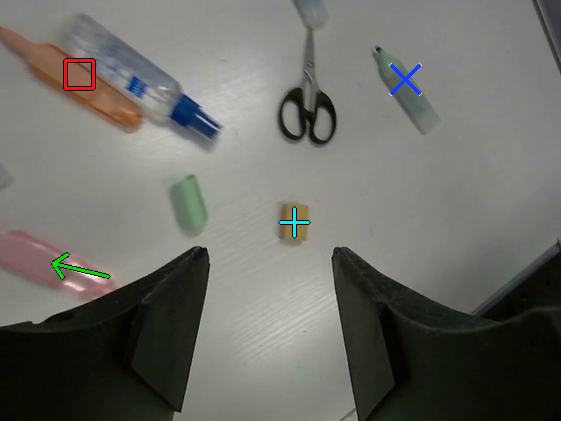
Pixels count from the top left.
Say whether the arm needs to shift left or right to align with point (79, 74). Left
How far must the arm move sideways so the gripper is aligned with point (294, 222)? Right by 0.017 m
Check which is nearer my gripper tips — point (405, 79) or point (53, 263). Point (53, 263)
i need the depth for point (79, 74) 0.259 m
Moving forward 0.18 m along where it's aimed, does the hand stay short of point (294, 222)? No
